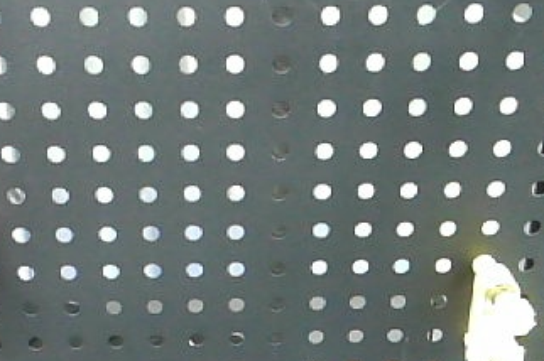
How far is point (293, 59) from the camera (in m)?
0.280
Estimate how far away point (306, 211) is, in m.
0.306
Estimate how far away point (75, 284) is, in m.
0.316
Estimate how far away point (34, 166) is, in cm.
29.4
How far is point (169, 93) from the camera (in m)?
0.284
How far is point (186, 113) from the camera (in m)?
0.288
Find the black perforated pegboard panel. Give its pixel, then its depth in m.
(85, 280), 0.316 m
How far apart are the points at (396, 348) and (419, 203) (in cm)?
6.3
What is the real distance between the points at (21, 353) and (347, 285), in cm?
13.1
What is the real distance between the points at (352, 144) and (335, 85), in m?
0.022
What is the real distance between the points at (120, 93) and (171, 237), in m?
0.056
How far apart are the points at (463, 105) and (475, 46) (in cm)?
2.0
